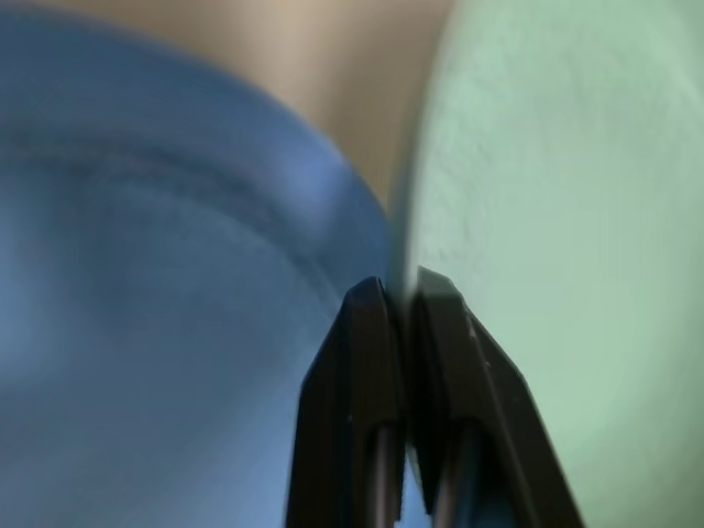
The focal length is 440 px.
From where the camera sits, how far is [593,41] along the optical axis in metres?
0.120

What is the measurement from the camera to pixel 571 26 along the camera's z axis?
116 mm

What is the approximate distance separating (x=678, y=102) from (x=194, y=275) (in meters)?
0.157

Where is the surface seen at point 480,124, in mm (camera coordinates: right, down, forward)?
(33, -35, 107)

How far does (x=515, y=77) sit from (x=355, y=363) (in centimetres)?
8.8

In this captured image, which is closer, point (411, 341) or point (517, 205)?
point (411, 341)

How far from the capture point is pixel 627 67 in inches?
5.00

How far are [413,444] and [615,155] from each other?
108mm

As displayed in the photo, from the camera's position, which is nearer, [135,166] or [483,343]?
[483,343]

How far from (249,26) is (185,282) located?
7.6cm

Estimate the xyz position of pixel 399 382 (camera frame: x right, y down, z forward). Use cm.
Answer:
(0.8, 1.8, 6.5)

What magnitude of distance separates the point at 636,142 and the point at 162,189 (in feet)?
0.452

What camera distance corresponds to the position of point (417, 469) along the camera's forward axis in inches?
2.98

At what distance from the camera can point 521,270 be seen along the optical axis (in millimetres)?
119

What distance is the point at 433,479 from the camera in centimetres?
6.8

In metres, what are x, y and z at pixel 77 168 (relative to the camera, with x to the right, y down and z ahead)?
(-0.061, -0.022, 0.097)

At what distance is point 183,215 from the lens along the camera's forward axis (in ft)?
0.354

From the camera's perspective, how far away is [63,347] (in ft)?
0.329

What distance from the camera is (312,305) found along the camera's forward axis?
123mm

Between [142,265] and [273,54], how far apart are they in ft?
0.236
